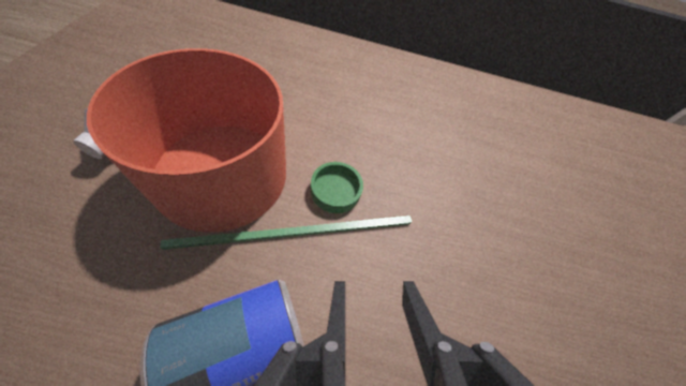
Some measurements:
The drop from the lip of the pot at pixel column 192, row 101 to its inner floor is 11 cm.
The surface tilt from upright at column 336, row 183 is 90 degrees.
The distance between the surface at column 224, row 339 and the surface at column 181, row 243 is 14 cm.
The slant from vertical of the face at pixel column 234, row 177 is 0 degrees.
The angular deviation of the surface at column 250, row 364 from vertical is 53 degrees.
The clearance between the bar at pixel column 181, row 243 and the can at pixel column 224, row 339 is 6 cm.
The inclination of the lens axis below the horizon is 58 degrees.
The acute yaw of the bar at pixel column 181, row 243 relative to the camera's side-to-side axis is 10 degrees.
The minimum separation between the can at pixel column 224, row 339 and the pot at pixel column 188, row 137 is 8 cm.
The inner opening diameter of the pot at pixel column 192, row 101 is 16 cm.
